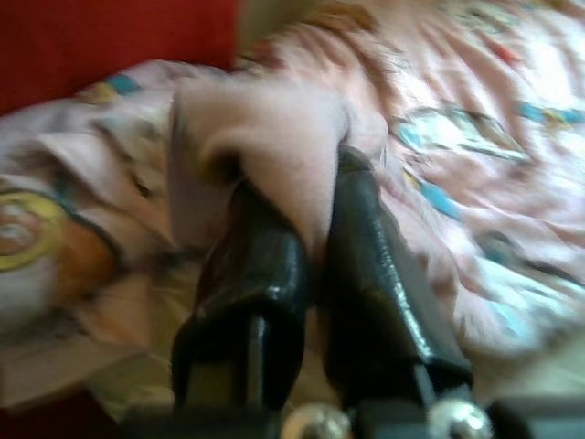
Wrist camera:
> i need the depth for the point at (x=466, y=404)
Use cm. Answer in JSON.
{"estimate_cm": 6}
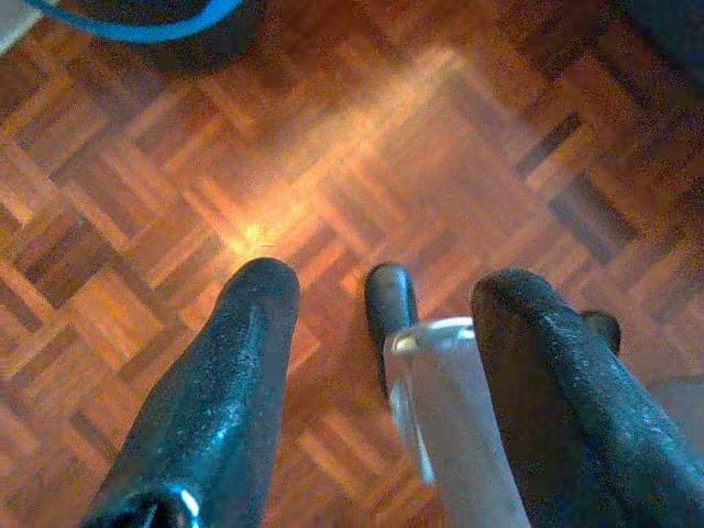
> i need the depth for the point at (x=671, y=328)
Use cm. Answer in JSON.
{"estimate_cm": 66}
